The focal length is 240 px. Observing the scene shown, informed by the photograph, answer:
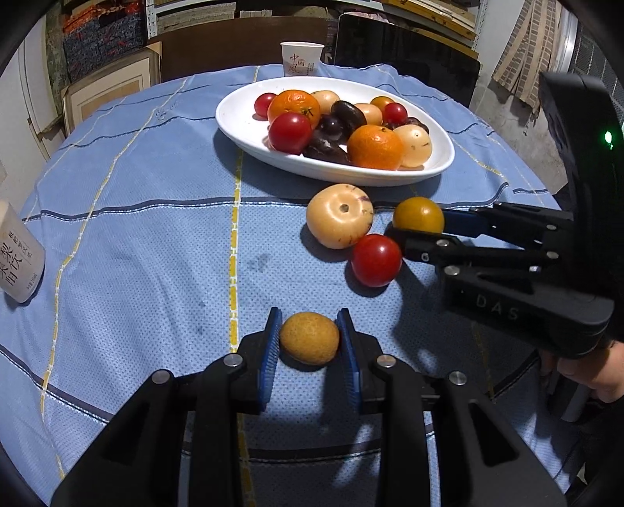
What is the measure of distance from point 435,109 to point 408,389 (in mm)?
517

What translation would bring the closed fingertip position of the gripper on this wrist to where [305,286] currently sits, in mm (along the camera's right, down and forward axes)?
(-2, -18, 11)

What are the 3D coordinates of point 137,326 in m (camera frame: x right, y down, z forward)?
(-0.102, 0.042, 0.113)

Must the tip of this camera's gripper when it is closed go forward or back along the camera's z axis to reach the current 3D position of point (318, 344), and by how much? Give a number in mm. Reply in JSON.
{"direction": "back", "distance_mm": 30}

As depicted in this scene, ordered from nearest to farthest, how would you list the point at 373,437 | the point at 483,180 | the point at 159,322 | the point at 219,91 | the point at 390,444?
1. the point at 390,444
2. the point at 373,437
3. the point at 159,322
4. the point at 483,180
5. the point at 219,91

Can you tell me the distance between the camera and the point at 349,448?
9.2cm

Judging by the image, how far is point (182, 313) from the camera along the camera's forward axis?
0.123 m

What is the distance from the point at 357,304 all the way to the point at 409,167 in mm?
143

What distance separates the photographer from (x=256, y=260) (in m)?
0.148

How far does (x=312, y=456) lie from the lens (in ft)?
0.291

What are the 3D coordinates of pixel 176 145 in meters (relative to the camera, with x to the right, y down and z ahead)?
(-0.144, -0.121, 0.212)

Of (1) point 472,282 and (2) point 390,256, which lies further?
(2) point 390,256

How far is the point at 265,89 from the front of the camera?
26.0 cm

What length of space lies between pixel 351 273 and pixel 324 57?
1.300 m

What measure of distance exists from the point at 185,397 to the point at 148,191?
18.3 centimetres

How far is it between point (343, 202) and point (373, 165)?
5.6 cm

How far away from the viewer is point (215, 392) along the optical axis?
5.9cm

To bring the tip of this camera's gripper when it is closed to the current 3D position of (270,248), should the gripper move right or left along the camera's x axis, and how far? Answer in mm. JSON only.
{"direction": "left", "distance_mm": 24}

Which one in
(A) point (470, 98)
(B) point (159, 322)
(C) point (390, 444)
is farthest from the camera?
(A) point (470, 98)

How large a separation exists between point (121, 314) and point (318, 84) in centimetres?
36.2

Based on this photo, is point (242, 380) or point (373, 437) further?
point (373, 437)

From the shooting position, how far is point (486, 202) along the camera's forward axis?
21.5cm

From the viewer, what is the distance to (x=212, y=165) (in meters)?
0.193

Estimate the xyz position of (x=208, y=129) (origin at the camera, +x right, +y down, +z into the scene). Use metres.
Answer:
(-0.117, -0.149, 0.233)

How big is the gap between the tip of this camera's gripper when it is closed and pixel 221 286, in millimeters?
55

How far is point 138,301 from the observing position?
0.396ft
